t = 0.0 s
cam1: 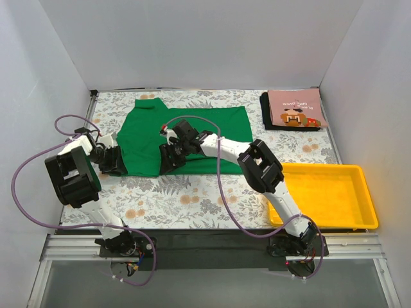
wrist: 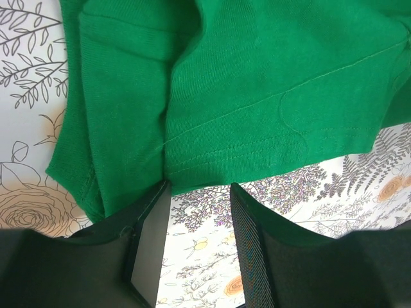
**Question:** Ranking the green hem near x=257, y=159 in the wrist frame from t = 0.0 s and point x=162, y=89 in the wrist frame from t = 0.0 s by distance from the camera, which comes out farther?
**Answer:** green hem near x=257, y=159 in the wrist frame from t = 0.0 s

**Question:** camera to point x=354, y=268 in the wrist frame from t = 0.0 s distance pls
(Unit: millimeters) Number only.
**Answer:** 33

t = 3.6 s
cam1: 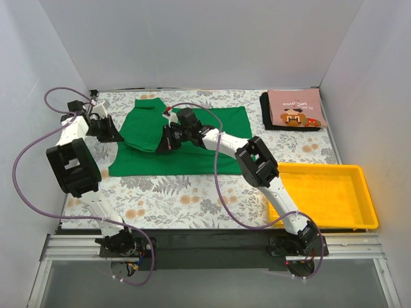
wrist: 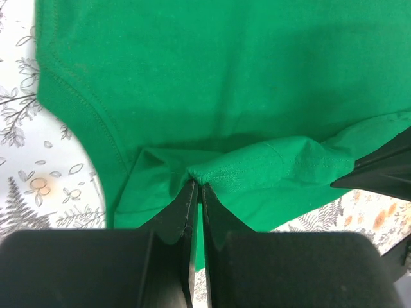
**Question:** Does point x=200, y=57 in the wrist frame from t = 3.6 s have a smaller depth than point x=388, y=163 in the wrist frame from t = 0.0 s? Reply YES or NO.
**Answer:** YES

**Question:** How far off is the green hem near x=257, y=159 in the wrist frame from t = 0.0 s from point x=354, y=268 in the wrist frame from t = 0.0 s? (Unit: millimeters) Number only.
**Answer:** 124

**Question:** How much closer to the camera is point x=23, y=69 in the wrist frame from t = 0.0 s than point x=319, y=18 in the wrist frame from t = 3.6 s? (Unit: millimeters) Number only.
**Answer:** 151

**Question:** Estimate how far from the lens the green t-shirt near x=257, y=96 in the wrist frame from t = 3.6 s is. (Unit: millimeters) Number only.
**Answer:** 235

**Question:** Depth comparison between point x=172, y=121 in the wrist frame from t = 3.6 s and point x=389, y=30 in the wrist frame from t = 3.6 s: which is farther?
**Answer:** point x=389, y=30 in the wrist frame from t = 3.6 s

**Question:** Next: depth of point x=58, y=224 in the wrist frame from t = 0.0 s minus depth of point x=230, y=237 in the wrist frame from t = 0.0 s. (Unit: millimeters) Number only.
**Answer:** -78

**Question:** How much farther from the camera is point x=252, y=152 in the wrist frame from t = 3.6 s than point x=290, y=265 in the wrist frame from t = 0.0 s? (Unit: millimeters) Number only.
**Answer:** 115

